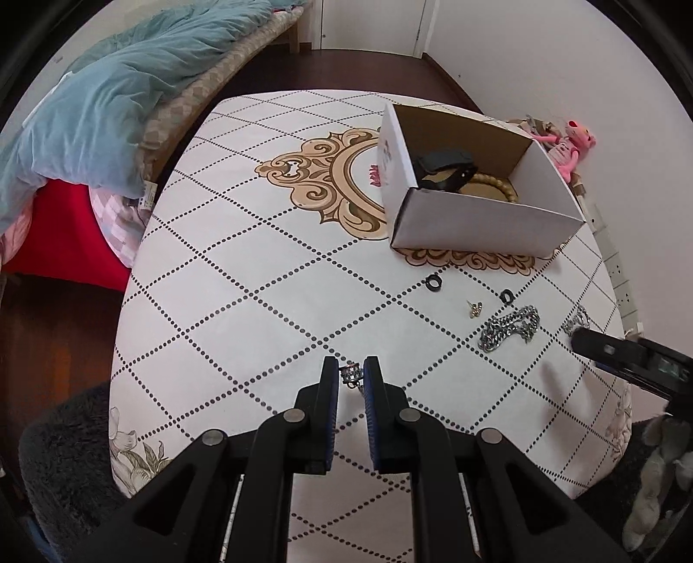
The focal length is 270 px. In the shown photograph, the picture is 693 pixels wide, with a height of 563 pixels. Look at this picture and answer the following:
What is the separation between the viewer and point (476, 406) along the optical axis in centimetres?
17.1

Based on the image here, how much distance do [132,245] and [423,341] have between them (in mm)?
445

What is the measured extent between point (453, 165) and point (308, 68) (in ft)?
6.046

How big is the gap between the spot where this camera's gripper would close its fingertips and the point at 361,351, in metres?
0.053

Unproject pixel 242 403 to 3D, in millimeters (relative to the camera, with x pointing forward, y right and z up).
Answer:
(161, -73, -75)

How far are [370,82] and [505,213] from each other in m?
1.636

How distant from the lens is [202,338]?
0.175 meters

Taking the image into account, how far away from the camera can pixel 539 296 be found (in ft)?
0.700

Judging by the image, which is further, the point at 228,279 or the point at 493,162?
the point at 493,162

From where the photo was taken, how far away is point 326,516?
13.4cm

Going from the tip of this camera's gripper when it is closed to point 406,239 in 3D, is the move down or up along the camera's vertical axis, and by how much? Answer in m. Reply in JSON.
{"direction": "up", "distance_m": 0.078}

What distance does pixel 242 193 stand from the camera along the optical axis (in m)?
0.229

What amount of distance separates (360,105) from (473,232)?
0.863 ft

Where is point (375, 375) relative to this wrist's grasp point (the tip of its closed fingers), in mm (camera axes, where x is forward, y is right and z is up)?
(-33, 10, 4)

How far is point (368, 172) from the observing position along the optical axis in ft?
0.827

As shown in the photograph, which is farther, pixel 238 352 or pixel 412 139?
pixel 412 139

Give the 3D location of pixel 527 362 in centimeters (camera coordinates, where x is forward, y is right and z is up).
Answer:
(18.7, 15.5, -5.9)

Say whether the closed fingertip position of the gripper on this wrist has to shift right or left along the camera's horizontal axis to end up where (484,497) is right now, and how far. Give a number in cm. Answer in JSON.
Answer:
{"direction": "right", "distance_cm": 3.3}

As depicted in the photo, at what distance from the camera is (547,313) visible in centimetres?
20.7

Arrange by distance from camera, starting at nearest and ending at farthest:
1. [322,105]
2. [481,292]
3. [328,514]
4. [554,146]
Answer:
[328,514] → [481,292] → [322,105] → [554,146]

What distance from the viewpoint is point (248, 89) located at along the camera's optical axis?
1.134 meters

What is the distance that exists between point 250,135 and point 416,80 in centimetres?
175.7

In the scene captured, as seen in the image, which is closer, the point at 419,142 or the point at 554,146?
the point at 419,142

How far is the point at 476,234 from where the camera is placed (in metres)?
0.197

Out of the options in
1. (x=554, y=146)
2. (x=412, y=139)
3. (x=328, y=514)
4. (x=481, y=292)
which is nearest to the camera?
(x=328, y=514)

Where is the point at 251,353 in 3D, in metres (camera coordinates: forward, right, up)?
(0.175, -0.068, -0.041)

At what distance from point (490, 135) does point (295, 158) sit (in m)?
0.213
